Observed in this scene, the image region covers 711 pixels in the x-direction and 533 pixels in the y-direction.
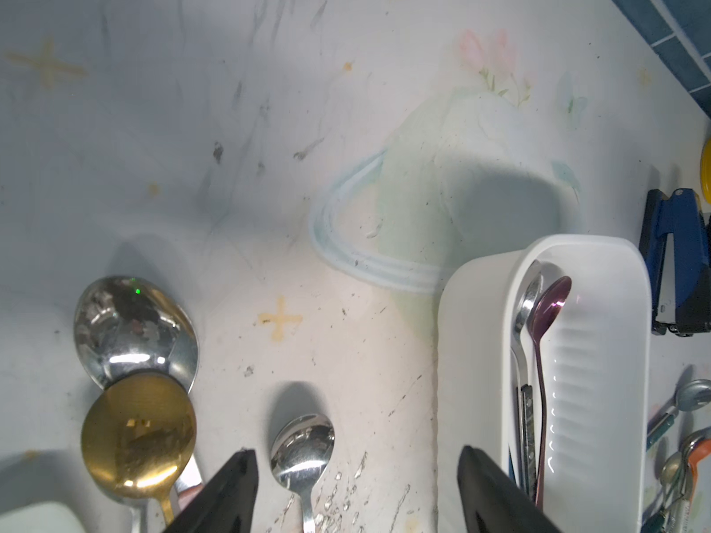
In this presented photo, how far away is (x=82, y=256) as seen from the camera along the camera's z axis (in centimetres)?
12.8

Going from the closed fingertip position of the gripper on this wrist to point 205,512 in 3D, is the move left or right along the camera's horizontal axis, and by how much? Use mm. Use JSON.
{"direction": "left", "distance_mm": 35}

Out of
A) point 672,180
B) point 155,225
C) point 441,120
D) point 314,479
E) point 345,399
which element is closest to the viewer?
point 155,225

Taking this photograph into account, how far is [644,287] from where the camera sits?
21.2 centimetres

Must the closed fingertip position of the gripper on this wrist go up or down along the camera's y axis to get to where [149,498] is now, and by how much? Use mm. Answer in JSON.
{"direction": "down", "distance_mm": 38}

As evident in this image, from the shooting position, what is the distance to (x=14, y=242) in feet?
0.39

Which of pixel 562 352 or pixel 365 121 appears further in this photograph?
pixel 562 352

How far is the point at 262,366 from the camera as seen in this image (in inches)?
6.30

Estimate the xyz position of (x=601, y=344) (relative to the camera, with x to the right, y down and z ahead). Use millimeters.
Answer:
(201, 60, 238)

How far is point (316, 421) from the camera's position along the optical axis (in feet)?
0.50

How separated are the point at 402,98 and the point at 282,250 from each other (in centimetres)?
12.1

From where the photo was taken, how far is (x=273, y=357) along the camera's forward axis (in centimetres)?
16.2

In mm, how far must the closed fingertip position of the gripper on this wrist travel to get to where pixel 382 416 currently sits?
108

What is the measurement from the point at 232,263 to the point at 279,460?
0.10 m

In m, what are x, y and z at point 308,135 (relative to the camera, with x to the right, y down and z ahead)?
(-0.026, -0.068, 0.170)

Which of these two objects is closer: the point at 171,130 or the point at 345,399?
the point at 171,130

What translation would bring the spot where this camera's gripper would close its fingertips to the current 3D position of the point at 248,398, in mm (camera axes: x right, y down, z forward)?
(-58, 11, 64)

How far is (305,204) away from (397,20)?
0.419ft

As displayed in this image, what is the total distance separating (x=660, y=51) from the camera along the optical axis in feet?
1.17

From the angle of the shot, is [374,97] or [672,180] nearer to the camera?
[374,97]

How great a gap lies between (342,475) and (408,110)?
22.1cm

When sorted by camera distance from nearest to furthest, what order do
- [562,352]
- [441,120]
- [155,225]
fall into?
1. [155,225]
2. [441,120]
3. [562,352]

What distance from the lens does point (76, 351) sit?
115 mm

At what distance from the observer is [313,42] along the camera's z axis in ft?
0.56

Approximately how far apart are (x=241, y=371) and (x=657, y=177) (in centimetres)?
48.7

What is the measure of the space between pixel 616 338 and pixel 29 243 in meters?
0.36

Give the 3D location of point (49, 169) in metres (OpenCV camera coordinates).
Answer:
(-0.123, -0.036, 0.124)
